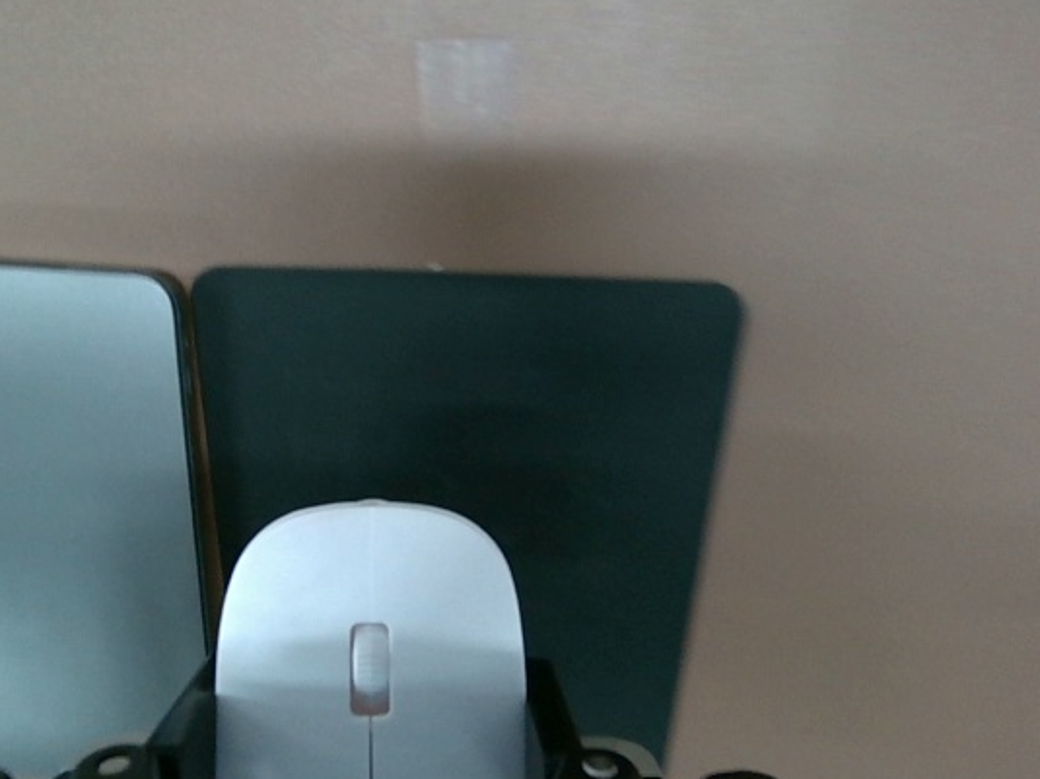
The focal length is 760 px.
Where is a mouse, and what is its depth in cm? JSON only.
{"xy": [370, 661], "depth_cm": 14.5}
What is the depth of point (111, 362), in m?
0.228
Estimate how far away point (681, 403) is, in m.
0.225
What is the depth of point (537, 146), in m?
0.203
